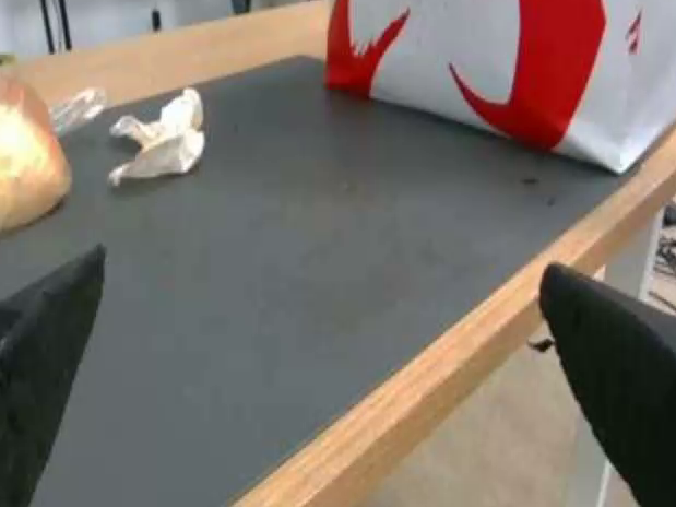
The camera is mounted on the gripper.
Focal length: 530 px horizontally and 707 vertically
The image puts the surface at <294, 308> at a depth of 0.280 meters.
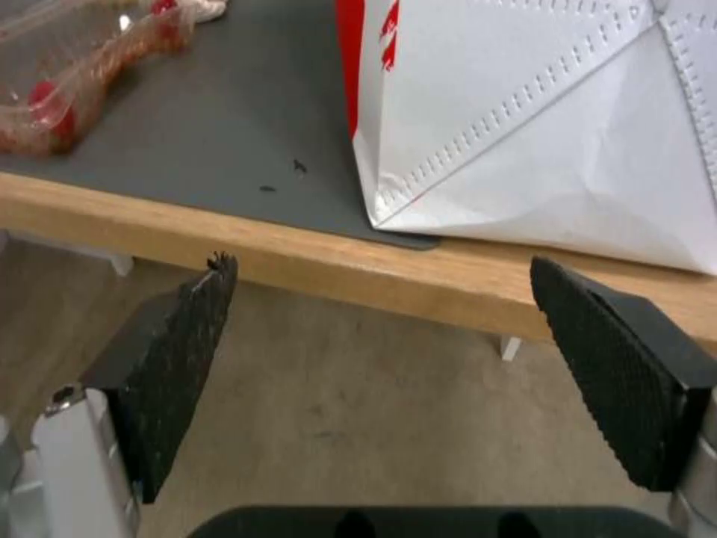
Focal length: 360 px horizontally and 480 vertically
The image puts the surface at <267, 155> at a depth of 0.254 meters.
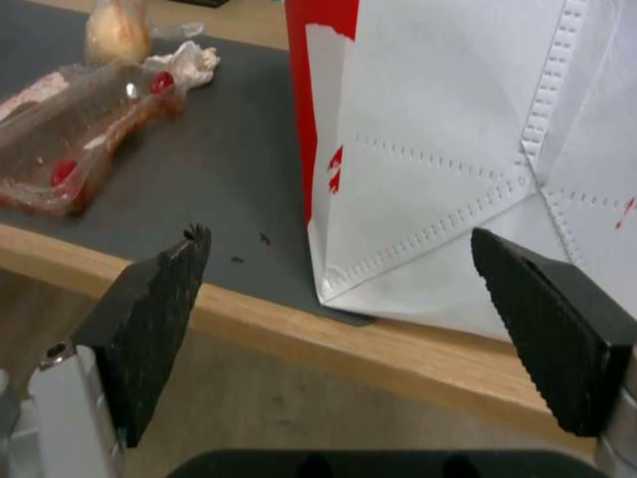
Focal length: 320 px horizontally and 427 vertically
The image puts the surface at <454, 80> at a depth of 0.151 meters.
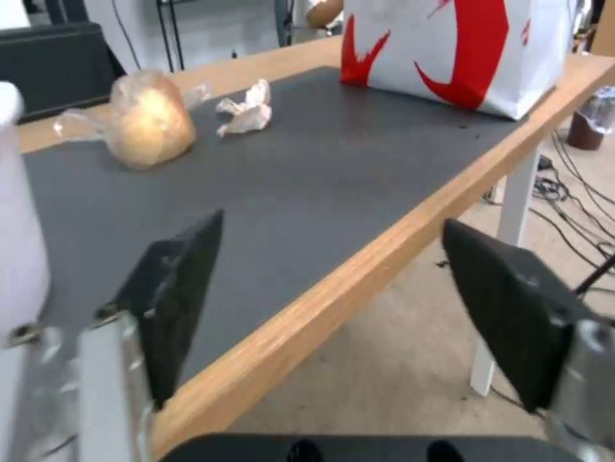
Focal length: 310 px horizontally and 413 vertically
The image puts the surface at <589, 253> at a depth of 1.422 meters.
